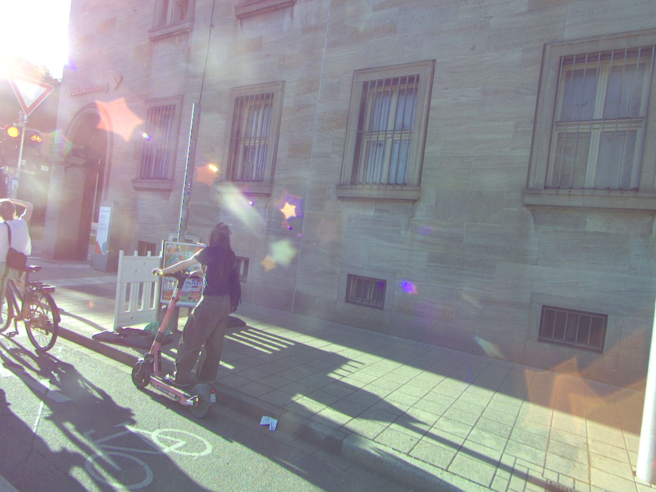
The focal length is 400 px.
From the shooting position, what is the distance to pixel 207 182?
10034 millimetres

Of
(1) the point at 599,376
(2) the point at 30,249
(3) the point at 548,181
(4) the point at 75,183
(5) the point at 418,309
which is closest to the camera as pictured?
(2) the point at 30,249

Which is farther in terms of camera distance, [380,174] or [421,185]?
[380,174]

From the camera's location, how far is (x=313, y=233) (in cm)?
825

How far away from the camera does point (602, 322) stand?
5738 millimetres

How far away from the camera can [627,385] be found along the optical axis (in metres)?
5.39

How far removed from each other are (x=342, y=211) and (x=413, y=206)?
142 centimetres

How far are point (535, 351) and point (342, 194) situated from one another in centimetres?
420

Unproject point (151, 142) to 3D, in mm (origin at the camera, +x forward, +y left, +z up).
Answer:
(11397, 4927, 2765)

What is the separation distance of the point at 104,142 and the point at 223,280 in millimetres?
13595

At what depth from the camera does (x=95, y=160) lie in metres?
14.7

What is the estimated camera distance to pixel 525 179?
20.6ft

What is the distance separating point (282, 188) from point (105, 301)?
4.10m

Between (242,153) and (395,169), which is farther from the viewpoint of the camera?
(242,153)

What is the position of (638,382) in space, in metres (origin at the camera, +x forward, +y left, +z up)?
(5.32, -4.14, -1.75)

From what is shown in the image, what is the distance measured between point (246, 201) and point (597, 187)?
22.0ft

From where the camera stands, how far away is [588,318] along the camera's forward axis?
582 centimetres

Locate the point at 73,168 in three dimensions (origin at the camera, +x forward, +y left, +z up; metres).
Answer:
(13.90, 8.68, 2.53)

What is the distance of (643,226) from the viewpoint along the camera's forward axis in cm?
547

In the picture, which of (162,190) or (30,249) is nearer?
(30,249)

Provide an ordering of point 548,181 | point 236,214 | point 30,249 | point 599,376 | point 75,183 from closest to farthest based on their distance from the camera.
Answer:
point 30,249 → point 599,376 → point 548,181 → point 236,214 → point 75,183

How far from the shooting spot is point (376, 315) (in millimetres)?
7365

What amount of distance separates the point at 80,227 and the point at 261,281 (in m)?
9.33
